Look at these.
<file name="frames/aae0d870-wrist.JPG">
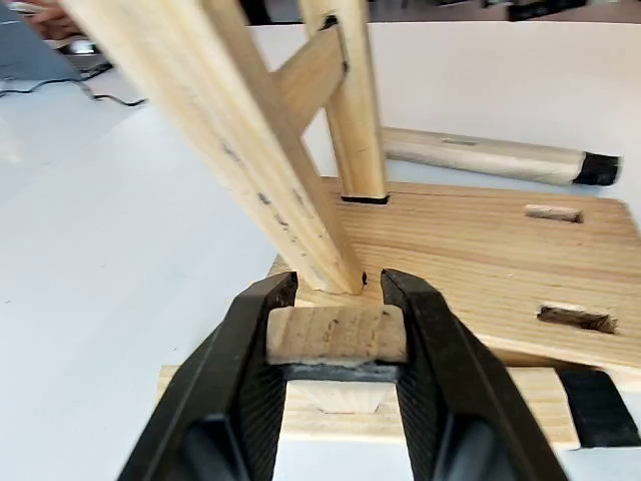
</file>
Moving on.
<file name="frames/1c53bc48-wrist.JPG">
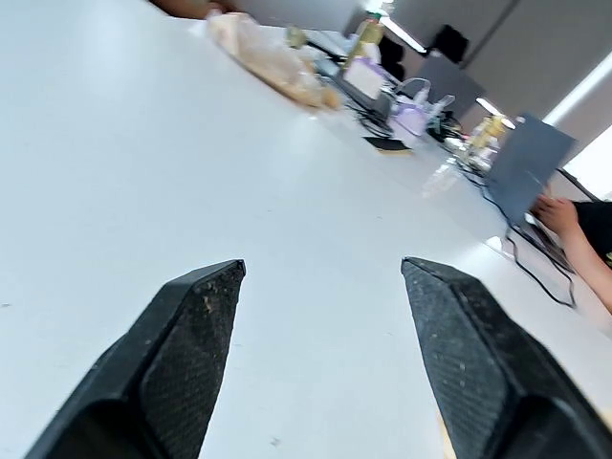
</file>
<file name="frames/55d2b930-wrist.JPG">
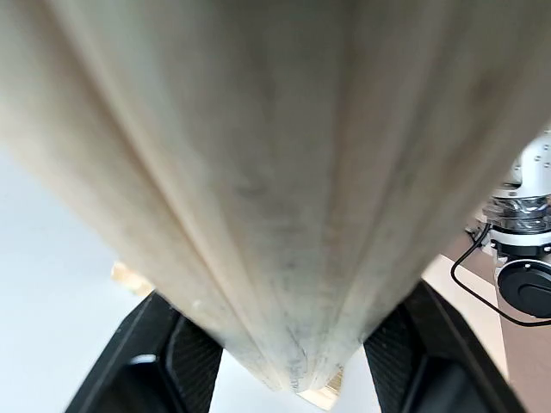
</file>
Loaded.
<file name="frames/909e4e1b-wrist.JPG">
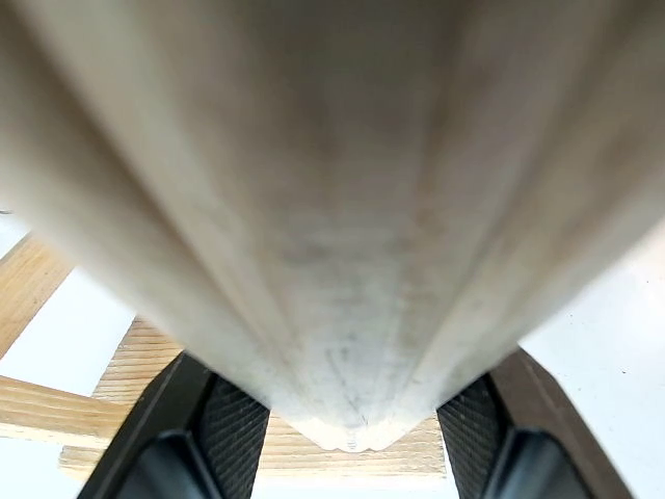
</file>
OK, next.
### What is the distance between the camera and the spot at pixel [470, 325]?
5.6 centimeters.

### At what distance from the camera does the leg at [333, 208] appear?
Around 4.1 centimeters.

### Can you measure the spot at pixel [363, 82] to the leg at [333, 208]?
About 1.5 centimeters.

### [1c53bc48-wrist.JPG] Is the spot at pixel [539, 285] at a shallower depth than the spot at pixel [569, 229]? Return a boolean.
True

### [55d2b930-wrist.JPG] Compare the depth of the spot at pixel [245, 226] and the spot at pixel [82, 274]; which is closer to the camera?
The spot at pixel [245, 226] is closest.

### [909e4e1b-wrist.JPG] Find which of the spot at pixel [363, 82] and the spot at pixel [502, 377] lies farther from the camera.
The spot at pixel [502, 377] is more distant.

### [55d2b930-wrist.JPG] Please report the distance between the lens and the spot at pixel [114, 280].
Around 25.8 centimeters.

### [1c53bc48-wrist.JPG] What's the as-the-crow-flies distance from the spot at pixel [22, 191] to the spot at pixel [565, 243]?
~118.9 centimeters

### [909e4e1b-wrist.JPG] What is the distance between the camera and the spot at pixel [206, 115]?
It's roughly 3.6 centimeters from the lens.

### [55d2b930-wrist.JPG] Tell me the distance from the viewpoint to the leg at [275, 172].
About 4.1 centimeters from the camera.

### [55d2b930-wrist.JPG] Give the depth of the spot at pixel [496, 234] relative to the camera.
Its depth is about 32.0 centimeters.

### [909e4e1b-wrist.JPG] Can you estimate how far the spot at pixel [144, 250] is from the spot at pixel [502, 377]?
Roughly 6.5 centimeters.

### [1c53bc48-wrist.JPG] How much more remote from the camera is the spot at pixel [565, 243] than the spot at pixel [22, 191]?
The spot at pixel [565, 243] is farther by 74.8 centimeters.

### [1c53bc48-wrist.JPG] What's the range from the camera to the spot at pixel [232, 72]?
The camera is 41.7 centimeters from the spot at pixel [232, 72].

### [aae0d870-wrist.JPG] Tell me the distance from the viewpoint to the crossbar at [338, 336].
I'd estimate 6.8 centimeters.

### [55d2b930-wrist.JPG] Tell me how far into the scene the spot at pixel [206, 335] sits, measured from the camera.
It's 6.7 centimeters away.

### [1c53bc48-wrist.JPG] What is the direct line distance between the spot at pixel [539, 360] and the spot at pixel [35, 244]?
19.2 centimeters or so.

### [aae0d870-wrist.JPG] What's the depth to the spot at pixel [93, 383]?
Estimated at 17.8 centimeters.

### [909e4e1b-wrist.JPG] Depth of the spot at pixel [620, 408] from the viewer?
Somewhere near 19.1 centimeters.

